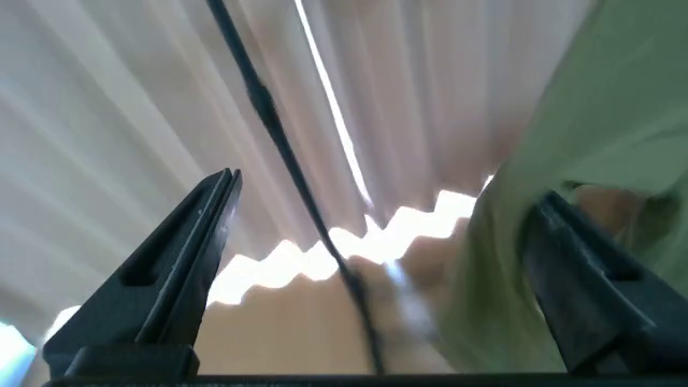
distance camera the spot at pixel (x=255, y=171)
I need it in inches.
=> 38.5
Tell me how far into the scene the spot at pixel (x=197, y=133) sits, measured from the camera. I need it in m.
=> 0.855
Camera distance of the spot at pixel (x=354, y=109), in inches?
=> 33.6
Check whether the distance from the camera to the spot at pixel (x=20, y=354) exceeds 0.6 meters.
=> yes
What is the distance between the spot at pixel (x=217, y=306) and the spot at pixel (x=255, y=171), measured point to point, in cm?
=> 56.0
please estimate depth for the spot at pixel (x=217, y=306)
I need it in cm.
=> 123.3
